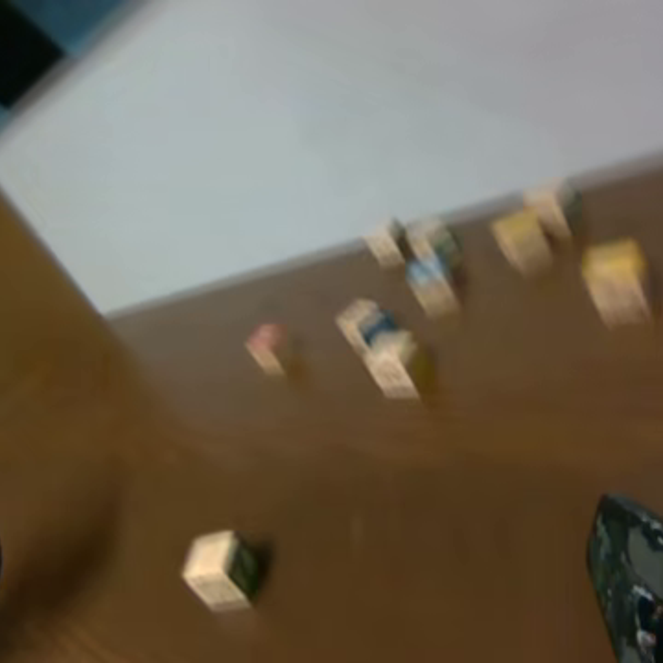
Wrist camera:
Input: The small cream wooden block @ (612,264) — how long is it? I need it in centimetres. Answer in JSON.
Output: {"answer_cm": 5.2}
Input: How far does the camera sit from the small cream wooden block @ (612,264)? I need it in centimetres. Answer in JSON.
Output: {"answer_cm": 37.8}
